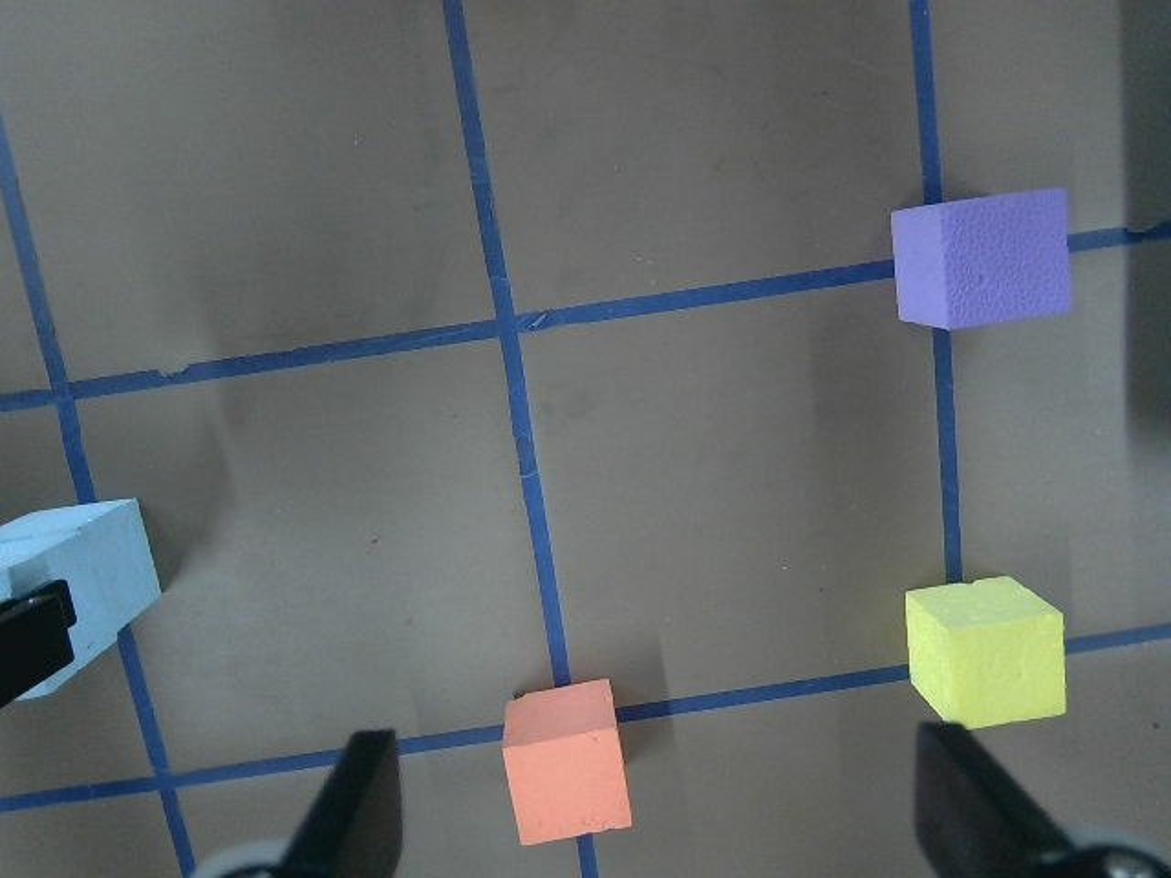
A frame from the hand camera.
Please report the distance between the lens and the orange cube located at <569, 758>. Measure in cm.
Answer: 44.6 cm.
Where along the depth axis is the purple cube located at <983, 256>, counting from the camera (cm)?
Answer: 40.0 cm.
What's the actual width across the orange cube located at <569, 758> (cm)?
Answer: 6.2 cm.
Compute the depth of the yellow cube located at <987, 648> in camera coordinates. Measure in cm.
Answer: 44.2 cm.
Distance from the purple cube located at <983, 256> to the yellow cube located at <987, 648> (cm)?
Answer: 20.1 cm.
